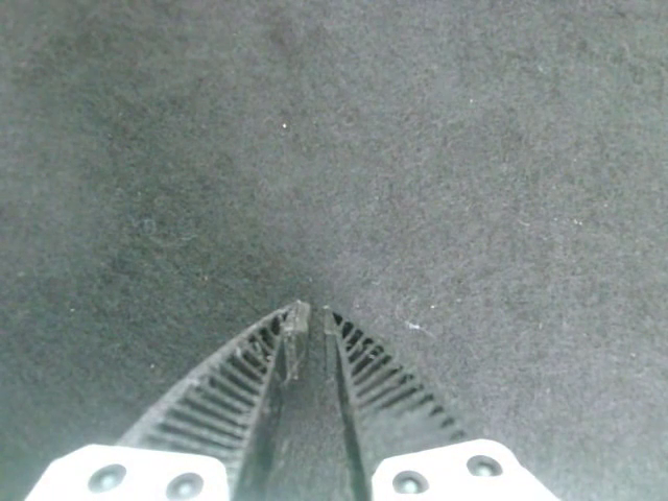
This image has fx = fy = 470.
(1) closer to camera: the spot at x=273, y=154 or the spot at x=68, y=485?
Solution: The spot at x=68, y=485.
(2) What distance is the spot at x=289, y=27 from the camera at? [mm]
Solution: 153 mm.
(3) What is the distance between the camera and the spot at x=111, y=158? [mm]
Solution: 148 mm.
